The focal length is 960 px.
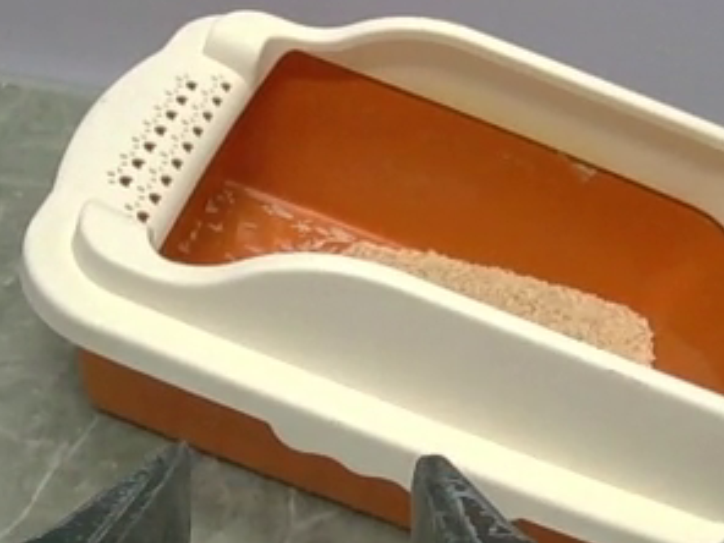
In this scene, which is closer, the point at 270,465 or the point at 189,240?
the point at 270,465

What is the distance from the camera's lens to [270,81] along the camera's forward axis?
60.4 cm

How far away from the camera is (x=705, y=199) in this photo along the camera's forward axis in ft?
1.956

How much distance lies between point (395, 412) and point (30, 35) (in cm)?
43.5

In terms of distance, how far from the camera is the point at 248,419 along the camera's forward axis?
1.500 feet

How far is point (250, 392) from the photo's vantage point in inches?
15.88

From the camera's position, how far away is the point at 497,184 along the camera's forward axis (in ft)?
2.057

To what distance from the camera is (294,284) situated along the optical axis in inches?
15.53

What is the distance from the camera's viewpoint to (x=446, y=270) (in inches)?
25.47

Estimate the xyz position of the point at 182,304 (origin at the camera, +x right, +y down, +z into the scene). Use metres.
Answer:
(-0.077, 0.015, 0.410)

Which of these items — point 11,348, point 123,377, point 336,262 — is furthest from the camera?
point 11,348

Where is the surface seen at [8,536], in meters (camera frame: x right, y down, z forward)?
(-0.166, 0.125, 0.436)

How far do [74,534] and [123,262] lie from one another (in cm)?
31.6

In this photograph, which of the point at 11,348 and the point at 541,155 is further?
the point at 541,155

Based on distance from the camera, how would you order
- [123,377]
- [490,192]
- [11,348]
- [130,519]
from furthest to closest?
[490,192] > [11,348] > [123,377] > [130,519]

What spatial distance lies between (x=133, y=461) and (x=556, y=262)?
0.315 m

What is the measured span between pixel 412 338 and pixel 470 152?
0.811ft

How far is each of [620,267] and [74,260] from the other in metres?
0.370

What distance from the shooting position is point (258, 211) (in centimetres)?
64.4

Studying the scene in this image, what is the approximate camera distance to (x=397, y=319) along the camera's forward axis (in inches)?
15.57

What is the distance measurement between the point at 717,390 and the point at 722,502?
15.6 cm

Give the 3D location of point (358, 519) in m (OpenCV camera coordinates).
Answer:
(-0.002, 0.132, 0.501)

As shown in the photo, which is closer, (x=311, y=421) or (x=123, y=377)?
(x=311, y=421)
